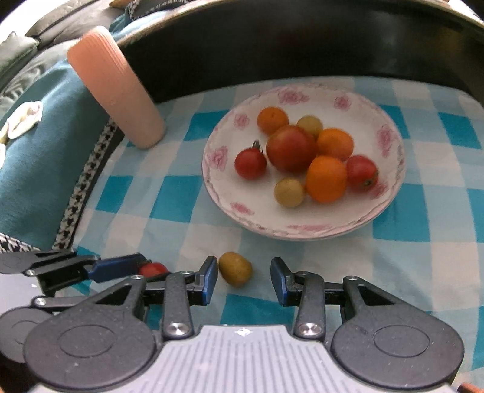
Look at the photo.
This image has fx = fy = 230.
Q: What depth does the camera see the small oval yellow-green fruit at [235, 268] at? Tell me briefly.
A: The camera sees the small oval yellow-green fruit at [235, 268] at a depth of 14 cm.
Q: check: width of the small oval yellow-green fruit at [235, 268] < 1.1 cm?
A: no
